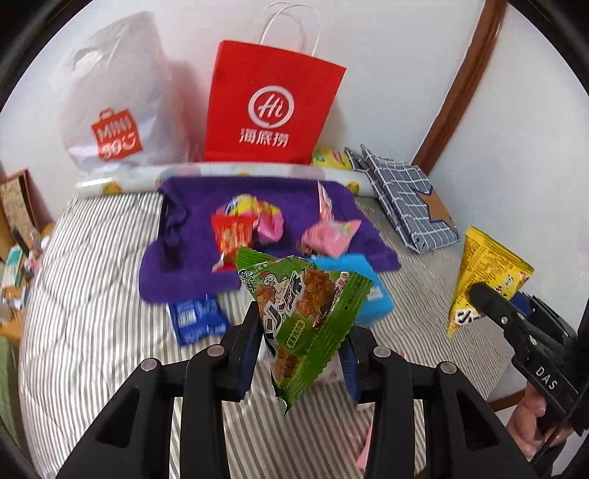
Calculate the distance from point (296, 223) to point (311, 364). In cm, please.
30.7 cm.
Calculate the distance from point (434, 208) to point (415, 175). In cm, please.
12.1 cm.
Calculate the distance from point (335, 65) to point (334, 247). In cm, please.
33.1 cm.
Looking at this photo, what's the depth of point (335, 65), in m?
0.303 m.
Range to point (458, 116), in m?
0.511 m.
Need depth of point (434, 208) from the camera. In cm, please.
54.6 cm.
